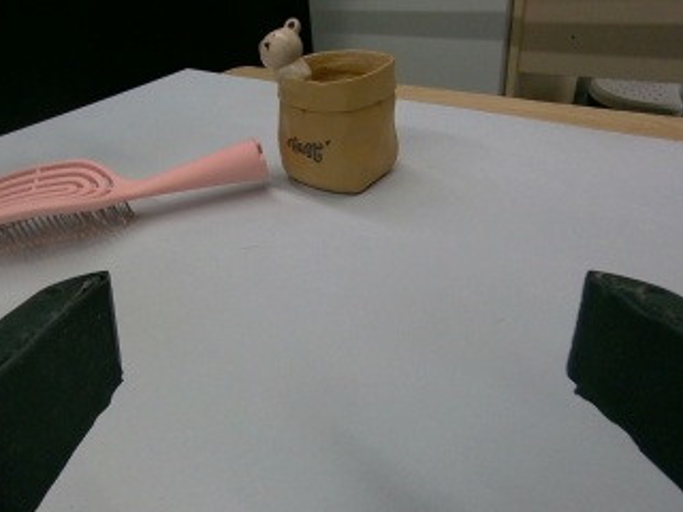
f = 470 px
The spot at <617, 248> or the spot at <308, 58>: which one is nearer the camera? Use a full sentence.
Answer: Of the spot at <617, 248> and the spot at <308, 58>, the one in front from the camera's view is the spot at <617, 248>.
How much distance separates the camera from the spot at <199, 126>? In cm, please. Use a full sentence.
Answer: Along the camera's viewing axis, the spot at <199, 126> is 46.3 centimetres out.
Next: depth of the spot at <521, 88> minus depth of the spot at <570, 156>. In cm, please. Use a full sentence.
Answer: From the viewpoint, the spot at <521, 88> is farther than the spot at <570, 156> by approximately 114.0 centimetres.
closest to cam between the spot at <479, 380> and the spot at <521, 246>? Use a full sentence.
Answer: Of the two, the spot at <479, 380> and the spot at <521, 246>, the one nearest the camera is the spot at <479, 380>.
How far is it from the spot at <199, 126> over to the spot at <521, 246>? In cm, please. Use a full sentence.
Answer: As the crow flies, the spot at <199, 126> to the spot at <521, 246> is 34.4 centimetres.
